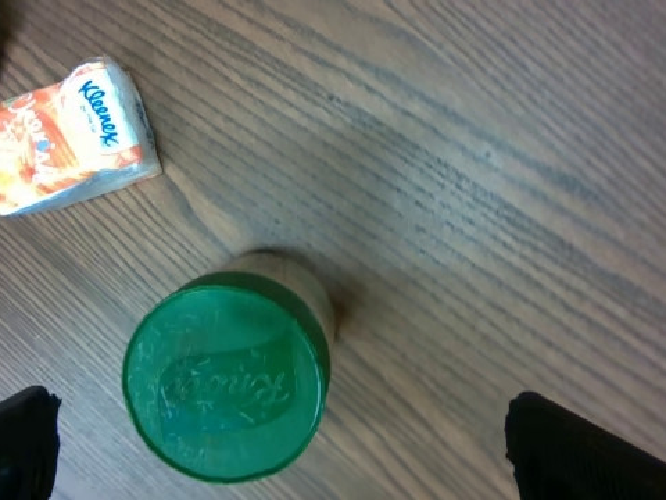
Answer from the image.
Aligning the TCP with the green-lidded jar @ (228, 359) requires a shift to the left.
The along-axis distance from the fingertips to the green-lidded jar @ (228, 359) works out to 36 millimeters.
In the pointing direction, the distance still to close between the jaws and the packet @ (64, 138) is 123 millimeters.
